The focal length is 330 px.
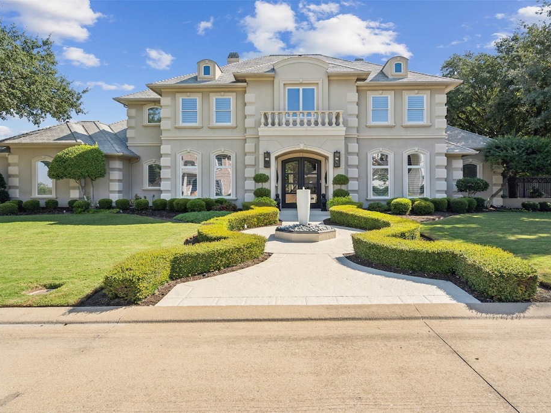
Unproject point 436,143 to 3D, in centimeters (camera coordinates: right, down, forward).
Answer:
(866, -342, 1770)

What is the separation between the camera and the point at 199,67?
18.4m

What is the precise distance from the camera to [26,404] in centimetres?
292

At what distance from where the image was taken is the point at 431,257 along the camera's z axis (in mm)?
6506

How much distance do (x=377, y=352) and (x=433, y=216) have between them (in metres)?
13.4

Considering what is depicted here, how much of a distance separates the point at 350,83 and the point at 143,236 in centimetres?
1304

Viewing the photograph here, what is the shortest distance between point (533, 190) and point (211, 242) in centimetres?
2087

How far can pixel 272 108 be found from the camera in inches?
705

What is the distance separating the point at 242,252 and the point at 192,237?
3582 mm

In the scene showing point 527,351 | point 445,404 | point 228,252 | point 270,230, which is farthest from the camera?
point 270,230

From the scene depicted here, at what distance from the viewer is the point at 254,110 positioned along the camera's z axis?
17879mm

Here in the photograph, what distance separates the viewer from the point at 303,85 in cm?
1773

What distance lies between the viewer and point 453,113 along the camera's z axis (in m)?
28.3

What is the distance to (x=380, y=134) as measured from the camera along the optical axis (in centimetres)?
1785

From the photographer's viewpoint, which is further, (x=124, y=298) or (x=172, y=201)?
(x=172, y=201)

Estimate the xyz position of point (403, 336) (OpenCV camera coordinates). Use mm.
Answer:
(1569, 1597, 4054)

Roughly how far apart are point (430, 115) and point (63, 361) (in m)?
18.9

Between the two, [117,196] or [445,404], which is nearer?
[445,404]

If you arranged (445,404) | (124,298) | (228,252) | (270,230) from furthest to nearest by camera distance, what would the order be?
(270,230)
(228,252)
(124,298)
(445,404)

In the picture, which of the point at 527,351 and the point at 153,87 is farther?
the point at 153,87

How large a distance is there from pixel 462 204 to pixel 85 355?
57.6 ft

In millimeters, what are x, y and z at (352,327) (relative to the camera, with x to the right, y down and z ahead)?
(1017, 1586, 4346)

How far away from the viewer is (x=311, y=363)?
11.4 feet
